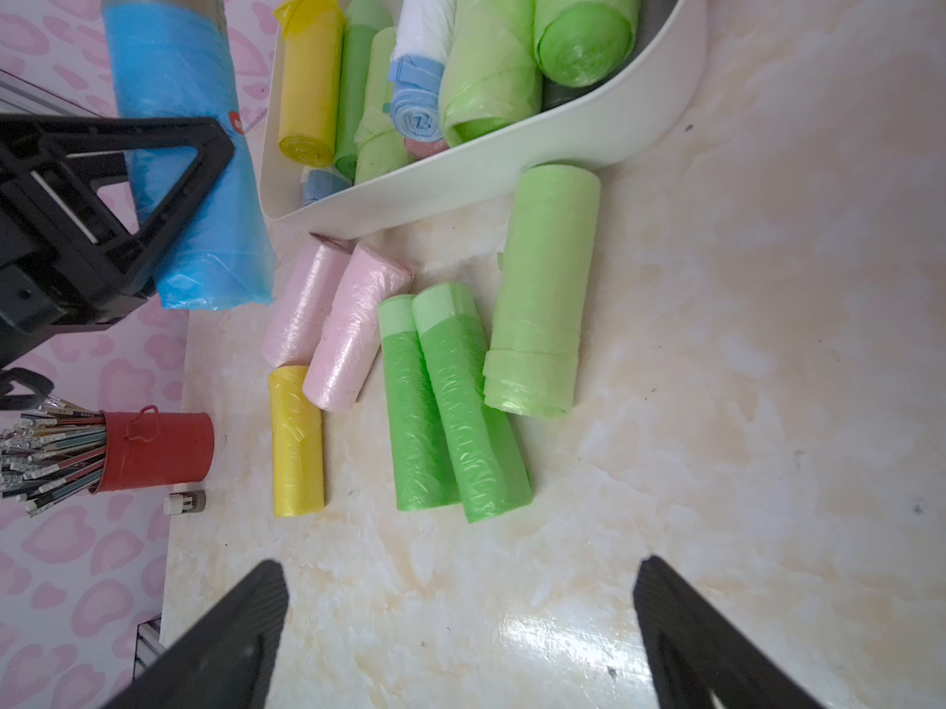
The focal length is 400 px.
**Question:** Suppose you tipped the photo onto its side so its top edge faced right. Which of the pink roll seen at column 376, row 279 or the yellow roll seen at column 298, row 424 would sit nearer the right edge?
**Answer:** The pink roll

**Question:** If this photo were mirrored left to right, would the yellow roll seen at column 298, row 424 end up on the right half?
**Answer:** Yes

